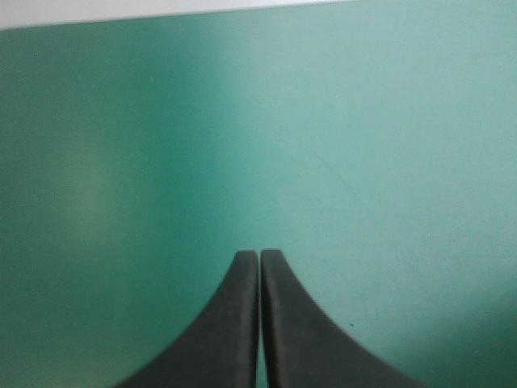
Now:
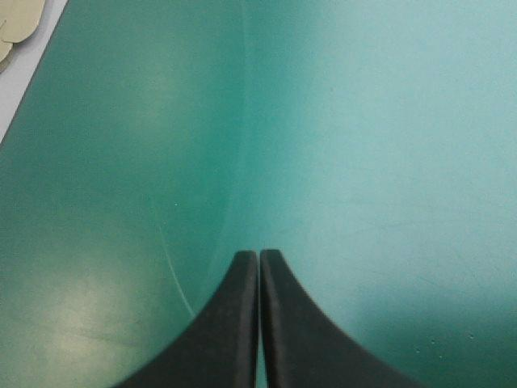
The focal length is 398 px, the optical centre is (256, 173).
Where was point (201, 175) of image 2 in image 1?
[92, 274]
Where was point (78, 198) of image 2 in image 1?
out of view
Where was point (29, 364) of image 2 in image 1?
out of view
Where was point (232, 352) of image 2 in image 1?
on the gripper
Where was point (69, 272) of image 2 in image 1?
out of view
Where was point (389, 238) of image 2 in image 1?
hidden
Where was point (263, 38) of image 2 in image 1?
[123, 141]
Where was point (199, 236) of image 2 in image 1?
[102, 329]
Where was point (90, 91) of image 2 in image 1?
out of view
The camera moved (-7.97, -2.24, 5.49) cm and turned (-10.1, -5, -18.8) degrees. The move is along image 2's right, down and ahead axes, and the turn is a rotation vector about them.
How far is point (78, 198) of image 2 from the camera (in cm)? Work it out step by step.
Match in image 1: out of view, so can't triangulate
Estimated depth ≈ 31.2 cm
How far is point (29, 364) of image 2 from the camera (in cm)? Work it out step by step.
Match in image 1: out of view, so can't triangulate
Estimated depth ≈ 27.8 cm
